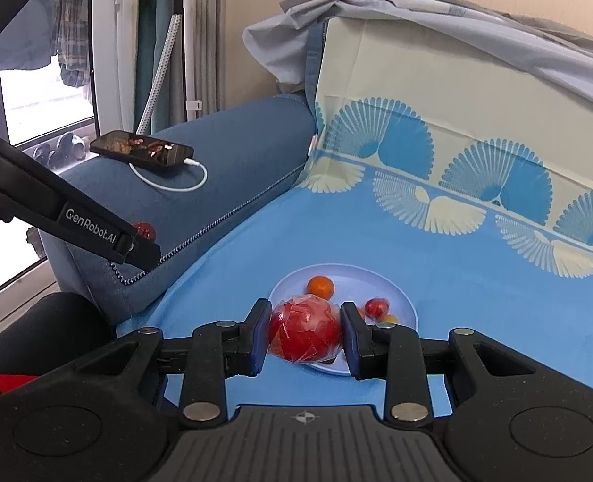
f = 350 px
- What's the z-distance of the spot at column 524, row 367 from the camera?
- 68 mm
- What distance is the spot at column 312, row 279 from the camera at?
- 503 mm
- Please report the distance between the lens and the spot at column 311, row 254.
- 598 mm
- How long would a straight line from the spot at column 311, row 254 to the spot at column 303, row 237 be?
- 50 mm
- how far away is the spot at column 18, row 106 from the camera in this shot
- 1628 mm
